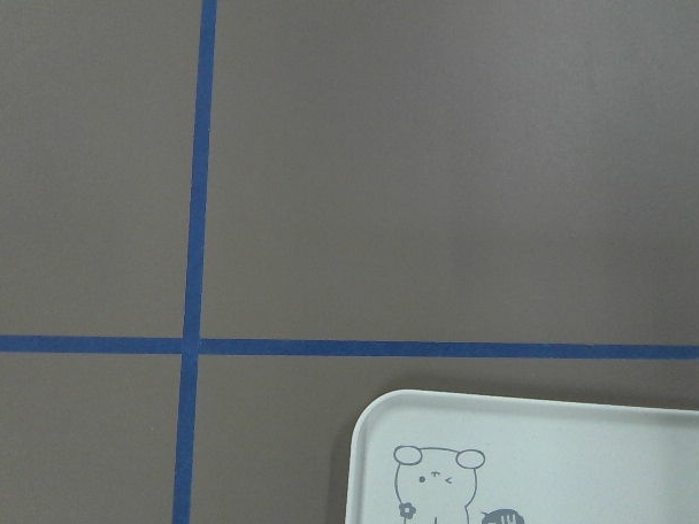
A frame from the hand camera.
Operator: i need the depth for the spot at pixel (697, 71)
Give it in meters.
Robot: 0.42 m
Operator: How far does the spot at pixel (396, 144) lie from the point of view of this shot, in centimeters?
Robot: 37 cm
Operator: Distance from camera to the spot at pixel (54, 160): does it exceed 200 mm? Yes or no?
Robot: yes
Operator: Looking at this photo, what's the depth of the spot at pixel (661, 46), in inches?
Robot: 16 in
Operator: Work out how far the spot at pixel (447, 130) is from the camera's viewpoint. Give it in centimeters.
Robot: 38 cm
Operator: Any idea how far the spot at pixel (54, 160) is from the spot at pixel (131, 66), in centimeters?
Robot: 8 cm
